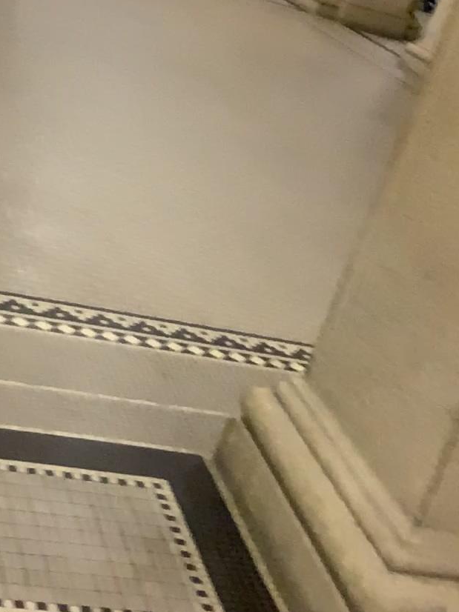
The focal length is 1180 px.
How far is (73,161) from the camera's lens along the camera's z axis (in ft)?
14.5

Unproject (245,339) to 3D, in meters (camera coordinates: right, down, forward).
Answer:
(0.04, 0.09, 3.30)

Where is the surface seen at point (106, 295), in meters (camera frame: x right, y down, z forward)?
(-0.35, -0.03, 3.35)

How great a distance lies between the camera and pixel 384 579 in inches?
83.2

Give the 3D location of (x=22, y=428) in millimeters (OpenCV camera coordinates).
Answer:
(-444, 265, 2531)

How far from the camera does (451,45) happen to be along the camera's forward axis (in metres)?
2.17

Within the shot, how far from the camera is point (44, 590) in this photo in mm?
2071

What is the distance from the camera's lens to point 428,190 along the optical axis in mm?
2182

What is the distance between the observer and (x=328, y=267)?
4261mm

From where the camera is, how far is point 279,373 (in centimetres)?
273

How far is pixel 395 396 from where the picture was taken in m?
2.20

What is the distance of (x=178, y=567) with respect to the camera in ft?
7.42
